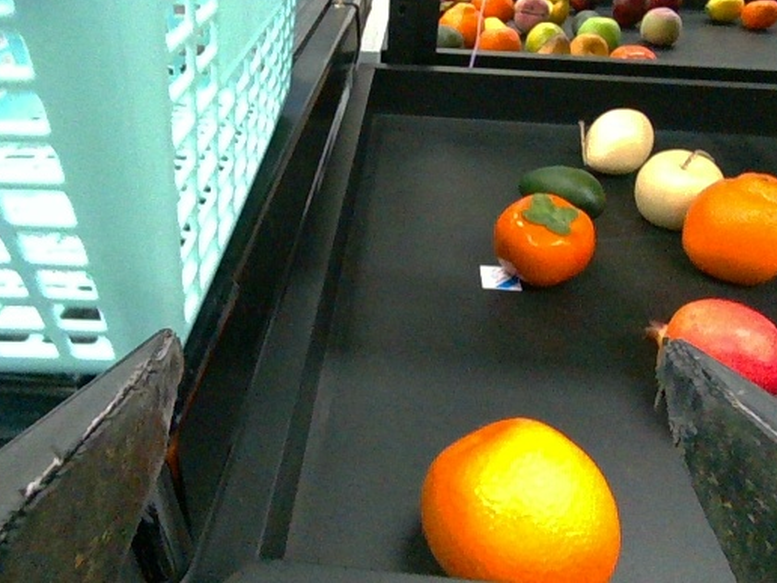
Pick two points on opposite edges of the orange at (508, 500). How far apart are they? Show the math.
Real size ≈ 9.9 cm
Opposite edges: (420, 500), (615, 500)
Apparent size = 615 − 420 = 195 px
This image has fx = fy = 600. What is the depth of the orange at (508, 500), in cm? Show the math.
Depth = focal length × real size / apparent size = 600 × 9.9 / 195 = 30.5 cm
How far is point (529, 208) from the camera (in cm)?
55.6
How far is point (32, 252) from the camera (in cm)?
19.2
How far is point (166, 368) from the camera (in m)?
0.094
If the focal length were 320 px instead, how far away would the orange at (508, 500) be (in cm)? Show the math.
Depth = focal length × real size / apparent size = 320 × 9.9 / 195 = 16.2 cm
